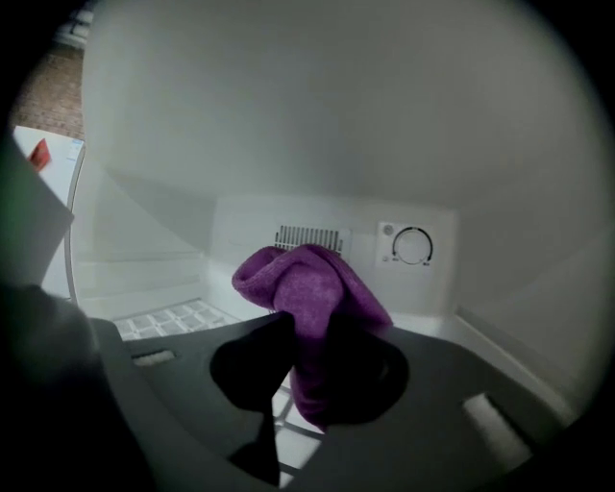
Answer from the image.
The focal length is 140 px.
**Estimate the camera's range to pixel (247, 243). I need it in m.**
about 0.19 meters

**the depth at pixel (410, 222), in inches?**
about 5 inches

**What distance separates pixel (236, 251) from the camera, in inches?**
about 8 inches

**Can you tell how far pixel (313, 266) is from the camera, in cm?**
about 9 centimeters

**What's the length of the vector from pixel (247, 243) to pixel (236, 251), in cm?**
about 2 centimeters

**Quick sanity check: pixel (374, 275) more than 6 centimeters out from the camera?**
yes

